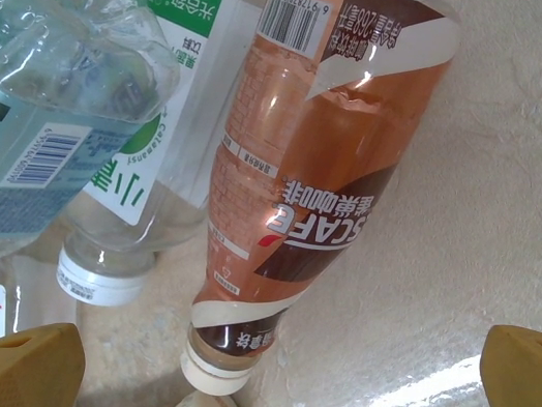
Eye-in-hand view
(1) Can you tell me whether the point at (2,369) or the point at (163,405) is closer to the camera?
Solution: The point at (2,369).
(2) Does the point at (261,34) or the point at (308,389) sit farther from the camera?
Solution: The point at (308,389).
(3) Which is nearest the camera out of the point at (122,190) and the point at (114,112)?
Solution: The point at (114,112).
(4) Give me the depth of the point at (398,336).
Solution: About 0.17 m.
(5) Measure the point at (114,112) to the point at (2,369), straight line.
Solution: About 0.07 m.
